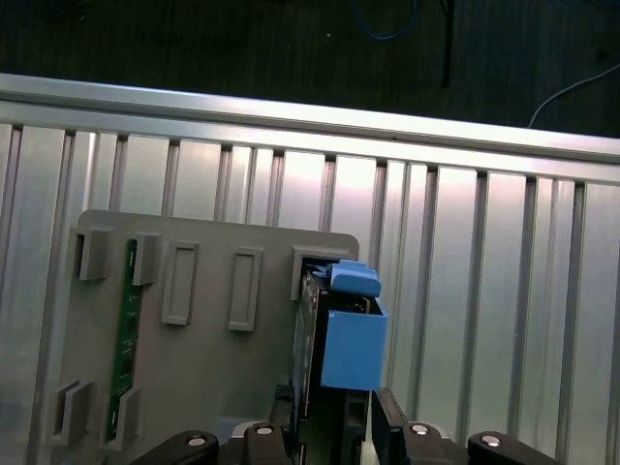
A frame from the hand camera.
[request] What's the depth of the green memory stick seen at x=121, y=339 in this frame (cm)? Reply in plain English.
[reply] From the lens, the green memory stick seen at x=121, y=339 is about 25.4 cm away.
[request] What's the depth of the spot at pixel x=315, y=356 in this frame (cm)? Reply in plain English.
[reply] From the lens, the spot at pixel x=315, y=356 is about 13.2 cm away.
[request] What's the depth of the spot at pixel x=193, y=194 in this frame (cm)? Reply in plain English.
[reply] From the lens, the spot at pixel x=193, y=194 is about 28.7 cm away.
[request] What's the depth of the spot at pixel x=241, y=72 in this frame (cm)? Reply in plain English.
[reply] From the lens, the spot at pixel x=241, y=72 is about 109.2 cm away.
[request] What's the depth of the spot at pixel x=287, y=38 in this frame (cm)? Reply in plain English.
[reply] From the lens, the spot at pixel x=287, y=38 is about 110.5 cm away.
[request] What's the depth of the spot at pixel x=494, y=88 in this frame (cm)? Reply in plain English.
[reply] From the lens, the spot at pixel x=494, y=88 is about 112.9 cm away.
[request] Quick one: depth of the spot at pixel x=540, y=414 (cm)? Reply in plain English.
[reply] Relative to the camera, the spot at pixel x=540, y=414 sits at a depth of 29.3 cm.
[request] From the viewpoint of this shot, is the spot at pixel x=296, y=98 under 200 cm away? Yes or no?
[reply] Yes.
